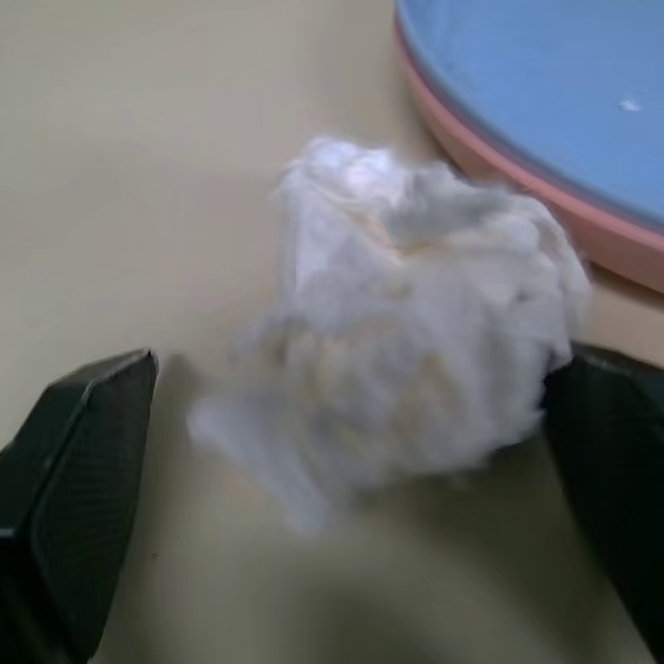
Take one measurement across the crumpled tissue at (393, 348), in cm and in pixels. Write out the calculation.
Actual span ~ 6.1 cm
Opposite edges: (324, 527), (460, 178)
Span in pixels = sqrt((460 - 324)**2 + (527 - 178)**2) = 375 px
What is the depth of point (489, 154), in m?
0.117
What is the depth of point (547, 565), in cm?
8.4
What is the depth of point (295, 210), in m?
0.090
